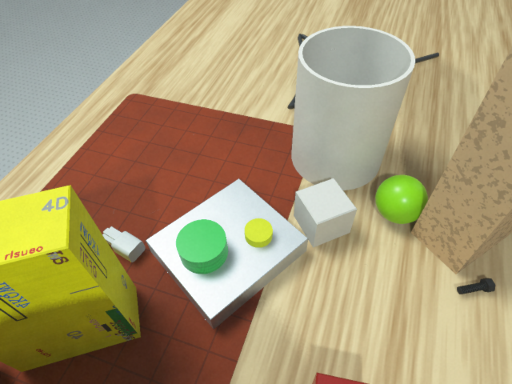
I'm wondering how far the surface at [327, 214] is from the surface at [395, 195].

0.058 meters

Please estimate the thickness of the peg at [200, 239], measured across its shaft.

0.037 meters

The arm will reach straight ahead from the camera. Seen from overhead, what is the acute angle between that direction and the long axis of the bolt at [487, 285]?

81°

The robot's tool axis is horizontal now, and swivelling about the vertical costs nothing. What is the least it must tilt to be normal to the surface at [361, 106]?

0°

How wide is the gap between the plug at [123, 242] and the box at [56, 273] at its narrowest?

0.022 meters

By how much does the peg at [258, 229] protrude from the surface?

0.008 meters

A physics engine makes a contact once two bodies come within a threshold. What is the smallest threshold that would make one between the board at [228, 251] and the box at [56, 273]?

0.025 meters

